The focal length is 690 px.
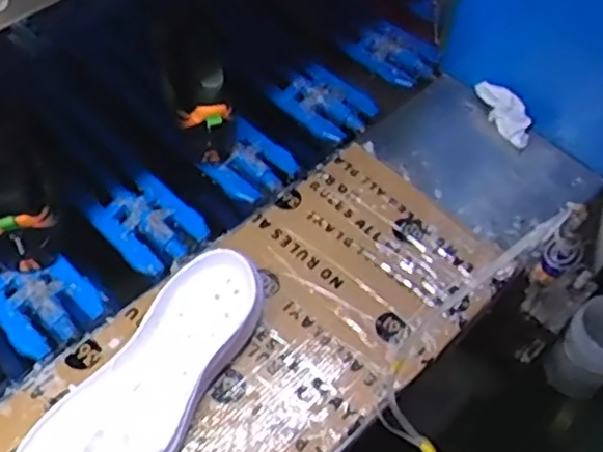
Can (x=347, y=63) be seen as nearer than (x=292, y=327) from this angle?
No

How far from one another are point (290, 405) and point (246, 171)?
0.315 meters

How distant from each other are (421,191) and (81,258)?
0.453 metres

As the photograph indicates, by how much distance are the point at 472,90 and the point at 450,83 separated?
0.032 metres

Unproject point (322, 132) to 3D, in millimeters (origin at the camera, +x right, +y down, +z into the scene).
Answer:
(27, -121, 888)

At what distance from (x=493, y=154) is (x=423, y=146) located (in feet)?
0.280

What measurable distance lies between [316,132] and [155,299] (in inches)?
13.92

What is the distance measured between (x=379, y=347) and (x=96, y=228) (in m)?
0.349

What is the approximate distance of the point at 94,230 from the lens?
781 millimetres

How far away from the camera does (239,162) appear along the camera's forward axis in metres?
0.836

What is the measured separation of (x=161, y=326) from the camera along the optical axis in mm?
628

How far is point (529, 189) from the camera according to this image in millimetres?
802

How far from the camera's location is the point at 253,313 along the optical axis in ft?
2.060

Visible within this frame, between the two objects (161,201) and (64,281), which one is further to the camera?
(161,201)

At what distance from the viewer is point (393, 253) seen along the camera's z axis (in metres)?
0.725

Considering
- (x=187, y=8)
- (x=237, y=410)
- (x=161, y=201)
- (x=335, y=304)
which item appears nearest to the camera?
(x=237, y=410)

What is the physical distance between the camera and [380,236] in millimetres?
739

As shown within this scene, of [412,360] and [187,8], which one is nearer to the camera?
[412,360]

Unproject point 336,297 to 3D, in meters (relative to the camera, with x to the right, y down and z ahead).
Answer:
(0.035, 0.071, 0.692)

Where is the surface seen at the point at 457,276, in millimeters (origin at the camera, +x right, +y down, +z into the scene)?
(160, 52, 712)

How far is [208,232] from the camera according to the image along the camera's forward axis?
785 millimetres

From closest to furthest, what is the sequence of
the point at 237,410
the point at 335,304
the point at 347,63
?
the point at 237,410
the point at 335,304
the point at 347,63

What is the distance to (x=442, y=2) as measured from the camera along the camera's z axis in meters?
1.021
